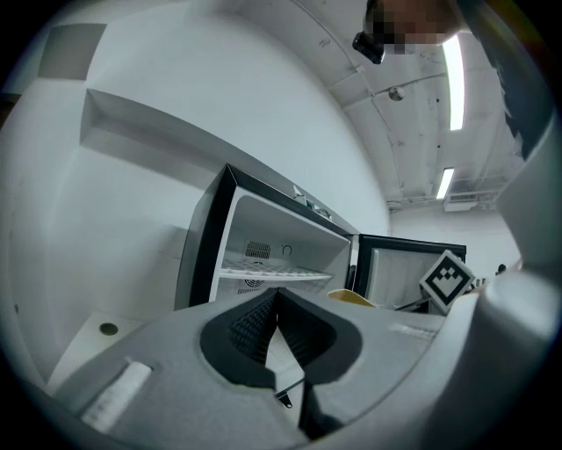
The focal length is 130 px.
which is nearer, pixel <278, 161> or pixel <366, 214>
Pixel <278, 161>

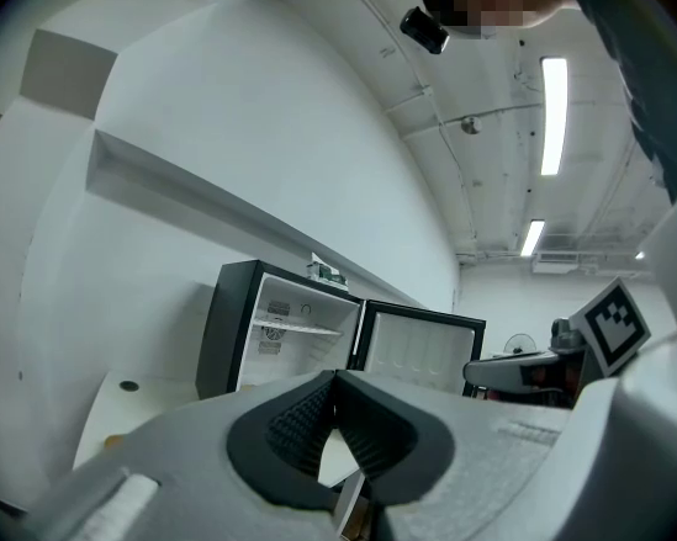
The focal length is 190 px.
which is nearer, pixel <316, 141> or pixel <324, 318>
Pixel <324, 318>

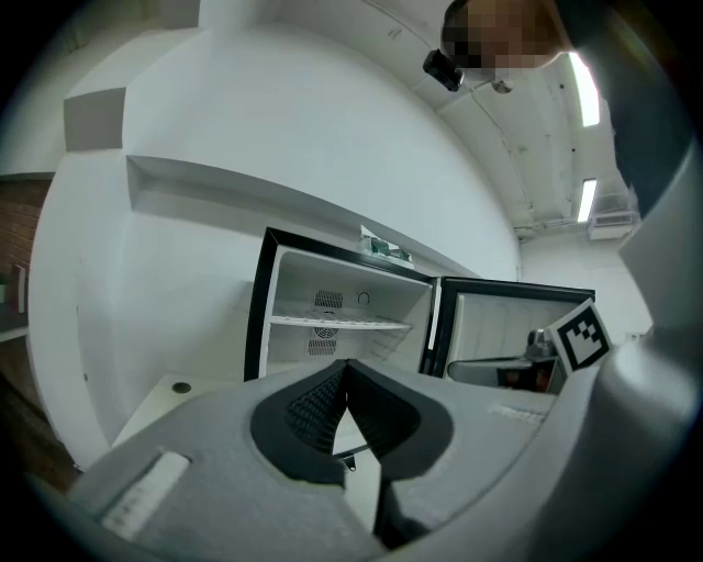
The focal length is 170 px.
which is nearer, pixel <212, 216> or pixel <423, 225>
Pixel <212, 216>

